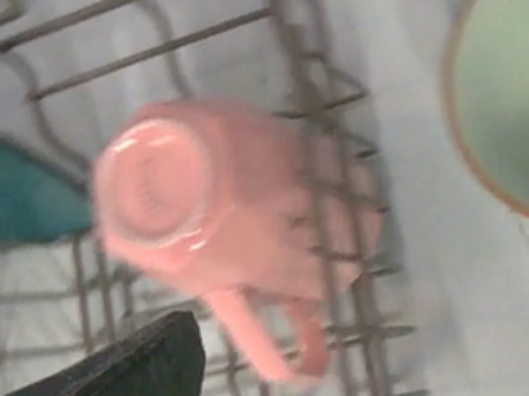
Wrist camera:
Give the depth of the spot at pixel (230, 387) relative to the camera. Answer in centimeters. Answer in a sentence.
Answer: The camera's distance to the spot at pixel (230, 387) comes out to 40.1 centimetres.
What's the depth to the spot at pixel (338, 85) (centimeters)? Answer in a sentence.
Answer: The estimated depth of the spot at pixel (338, 85) from the camera is 39.8 centimetres.
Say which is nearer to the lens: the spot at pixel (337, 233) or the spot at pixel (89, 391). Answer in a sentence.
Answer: Of the spot at pixel (89, 391) and the spot at pixel (337, 233), the one nearer the lens is the spot at pixel (89, 391).
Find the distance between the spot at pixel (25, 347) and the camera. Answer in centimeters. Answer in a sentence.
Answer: The spot at pixel (25, 347) is at a depth of 46.7 centimetres.
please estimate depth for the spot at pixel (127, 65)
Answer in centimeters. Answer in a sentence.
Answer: Measured from the camera, the spot at pixel (127, 65) is 46.1 centimetres away.
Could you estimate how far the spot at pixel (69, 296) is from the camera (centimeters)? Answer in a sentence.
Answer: The spot at pixel (69, 296) has a depth from the camera of 45.7 centimetres.
